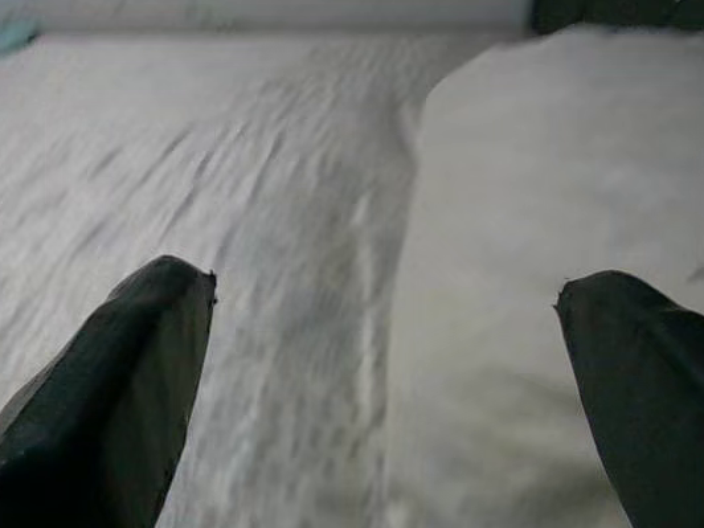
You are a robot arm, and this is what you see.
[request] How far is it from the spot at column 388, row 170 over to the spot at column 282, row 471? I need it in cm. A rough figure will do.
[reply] 42
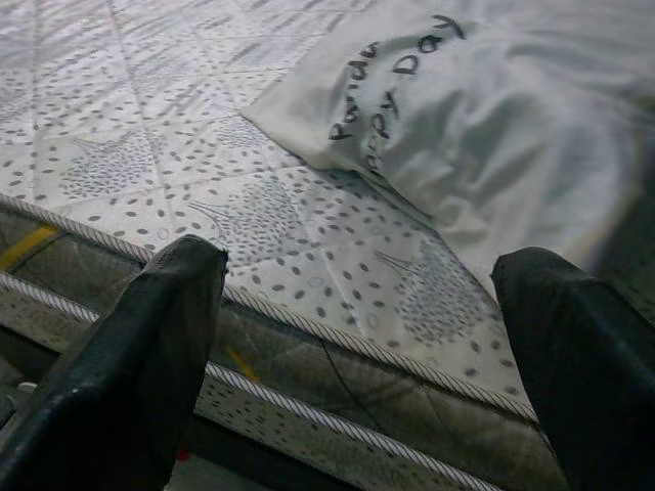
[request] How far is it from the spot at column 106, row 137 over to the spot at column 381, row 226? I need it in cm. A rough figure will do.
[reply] 26
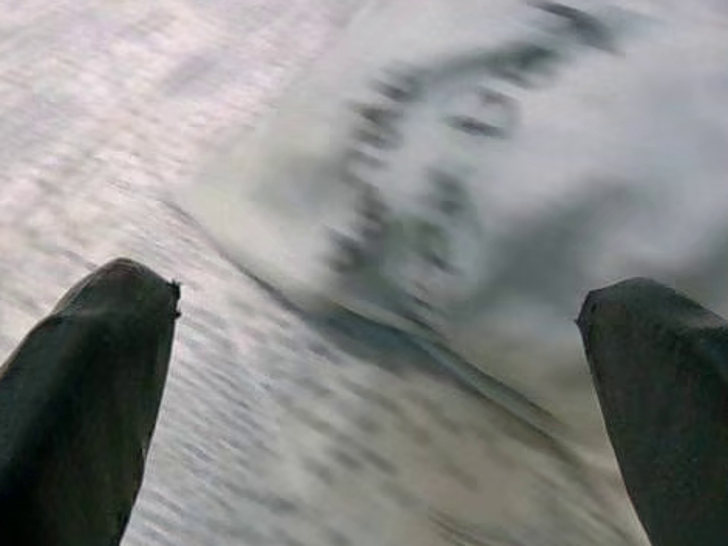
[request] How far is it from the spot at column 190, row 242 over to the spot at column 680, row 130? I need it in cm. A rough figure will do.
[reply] 22
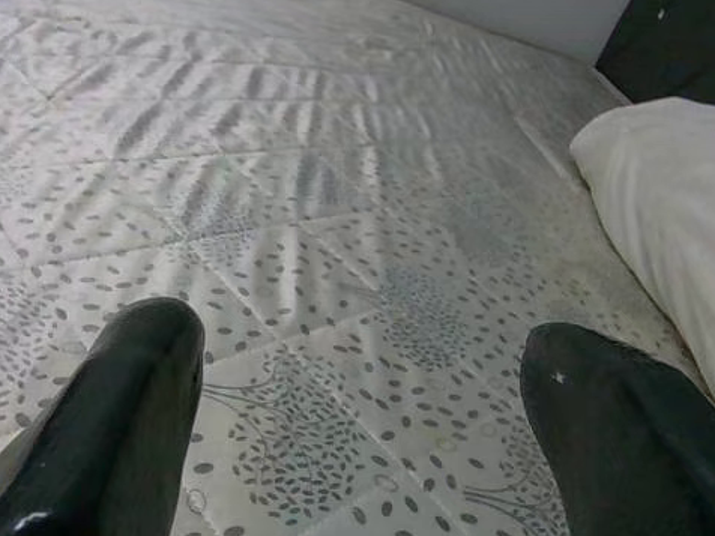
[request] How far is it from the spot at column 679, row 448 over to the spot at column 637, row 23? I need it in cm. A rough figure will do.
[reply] 136
